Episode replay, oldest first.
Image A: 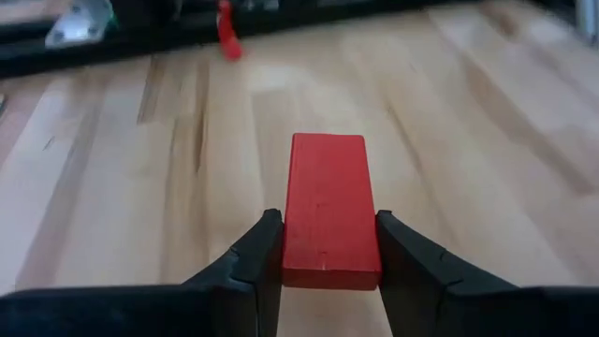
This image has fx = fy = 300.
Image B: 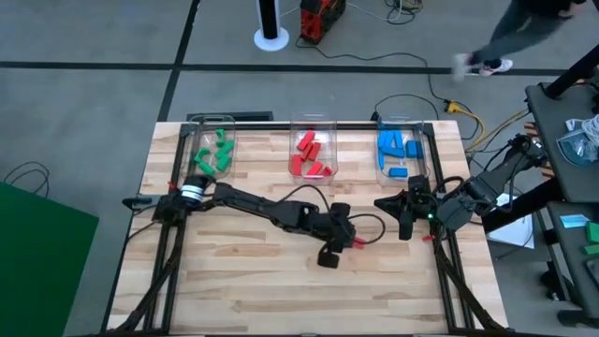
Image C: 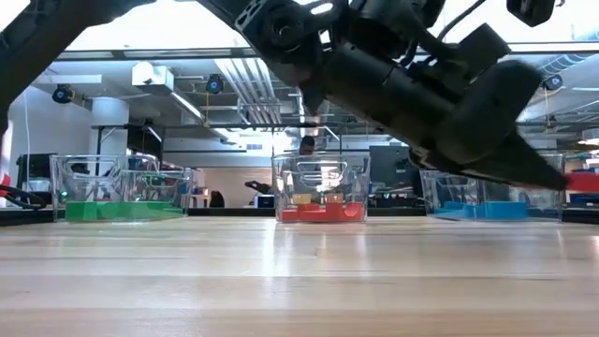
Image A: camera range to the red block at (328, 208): 10.1cm.
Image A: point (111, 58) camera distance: 27.9cm.
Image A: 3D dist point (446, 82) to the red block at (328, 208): 17.9cm.
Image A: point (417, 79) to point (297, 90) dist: 9.3cm.
